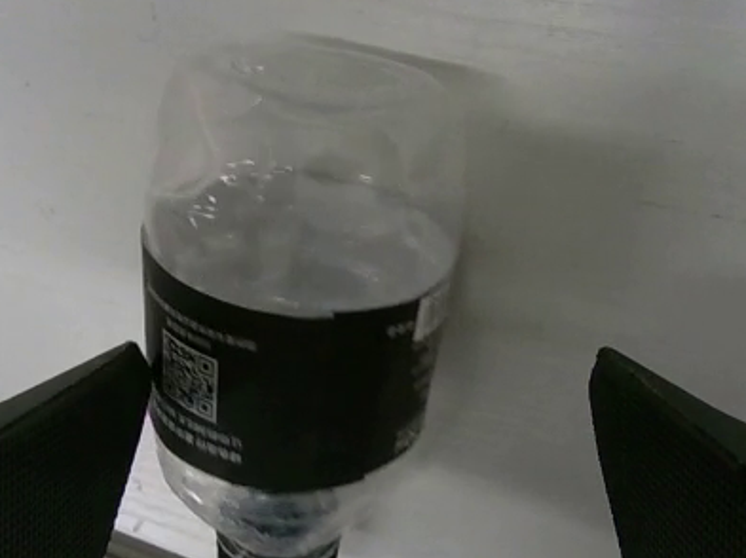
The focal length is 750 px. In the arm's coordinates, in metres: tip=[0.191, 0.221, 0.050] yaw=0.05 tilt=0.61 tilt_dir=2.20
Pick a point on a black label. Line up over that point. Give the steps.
Black label: pixel (270, 403)
Where the gripper would land: (367, 365)
Error right in the picture ~ -0.012 m
Error up in the picture ~ 0.000 m
Picture right, in the arm's axes = (cos(yaw), sin(yaw)) = (cos(0.05), sin(0.05)) = (0.999, 0.050)
Picture up, in the arm's axes = (-sin(yaw), cos(yaw)) = (-0.050, 0.999)
Move = error right * picture right + error up * picture up = -0.012 * (0.999, 0.050) + 0.000 * (-0.050, 0.999) = (-0.012, -0.001) m
New position = tip + move = (0.191, 0.221) + (-0.012, -0.001) = (0.179, 0.220) m
Length of the move = sqrt((-0.012)**2 + (-0.001)**2) = 0.012 m
Lined up already (within 0.02 m)? 0.012 < 0.02, so yes
